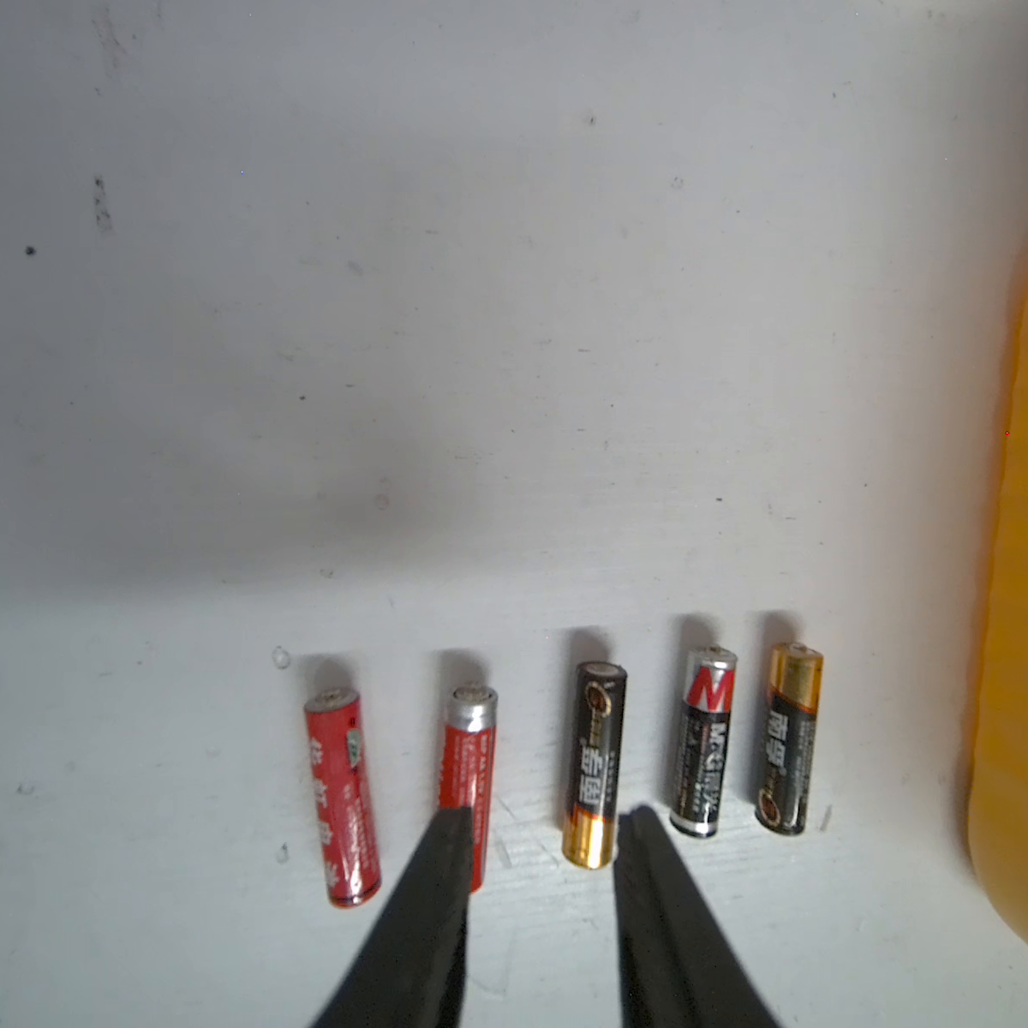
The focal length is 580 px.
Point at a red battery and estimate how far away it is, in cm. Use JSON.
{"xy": [468, 773], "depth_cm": 14.6}
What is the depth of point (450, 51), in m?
0.15
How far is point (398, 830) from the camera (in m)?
0.15
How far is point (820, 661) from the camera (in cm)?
16.4
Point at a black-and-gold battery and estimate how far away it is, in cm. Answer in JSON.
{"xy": [595, 765], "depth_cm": 15.1}
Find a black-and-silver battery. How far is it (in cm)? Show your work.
Pixel: (703, 747)
Opposite edges: (691, 835), (714, 647)
Apparent span = √((714 − 691)² + (835 − 647)²) = 189 px
Physical span ≈ 4.9 cm
Distance = focal length × physical span ÷ apparent span = 580 × 4.9 ÷ 189 = 15.0 cm
